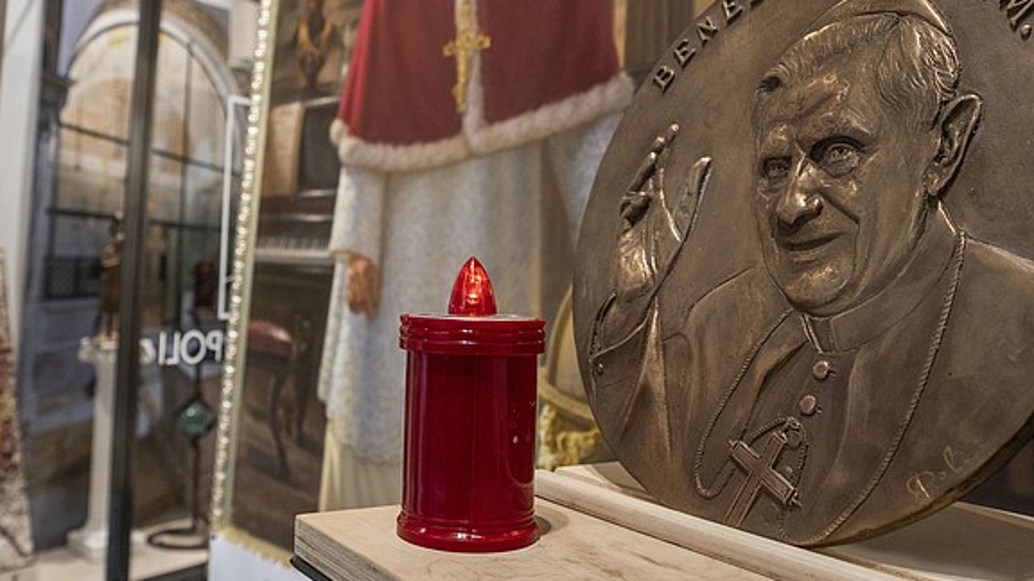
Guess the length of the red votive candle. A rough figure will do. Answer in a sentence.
Tip to tip, the red votive candle measures about 139 mm.
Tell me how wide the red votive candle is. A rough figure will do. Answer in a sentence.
The breadth of the red votive candle is about 61 mm.
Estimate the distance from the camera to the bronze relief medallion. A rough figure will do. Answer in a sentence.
The z-distance from the camera to the bronze relief medallion is 494 mm.
